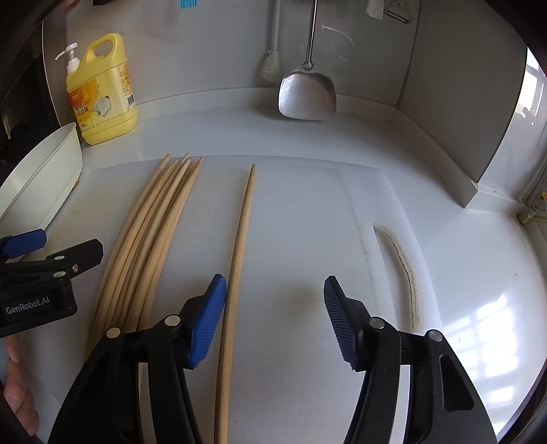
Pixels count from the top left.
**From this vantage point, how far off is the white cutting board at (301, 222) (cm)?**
about 16.4 centimeters

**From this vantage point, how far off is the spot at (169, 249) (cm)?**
about 14.3 centimeters

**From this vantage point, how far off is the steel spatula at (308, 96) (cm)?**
about 27.8 centimeters

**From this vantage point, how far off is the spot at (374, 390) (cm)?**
about 4.3 centimeters

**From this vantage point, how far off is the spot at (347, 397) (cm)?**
about 8.8 centimeters

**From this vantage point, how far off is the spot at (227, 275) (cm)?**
about 13.3 centimeters

